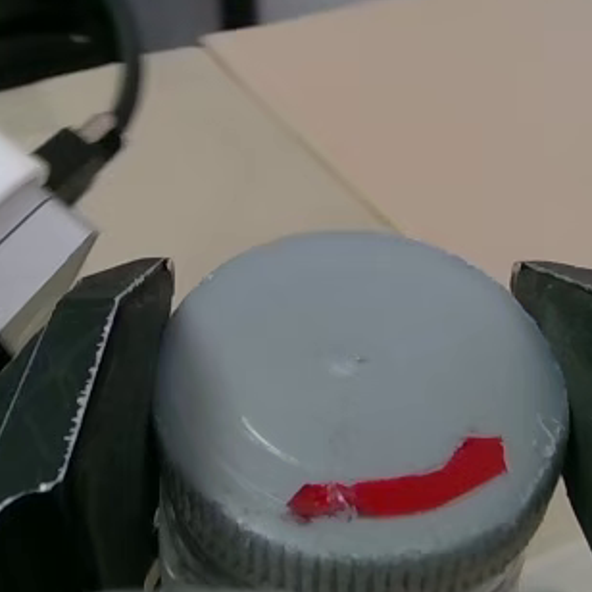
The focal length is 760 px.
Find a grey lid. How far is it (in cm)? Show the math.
Position in the image: (346, 354)
Opposite edges: (156, 413), (565, 427)
Apparent size = sqrt((565 - 156)^2 + (427 - 413)^2) = 409 px
Real size: about 4.2 cm
Distance from the camera = focal length * real size / apparent size = 760 * 4.2 / 409 = 7.8 cm
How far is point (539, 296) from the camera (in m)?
0.093
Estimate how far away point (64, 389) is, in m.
0.064
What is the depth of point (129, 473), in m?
0.071
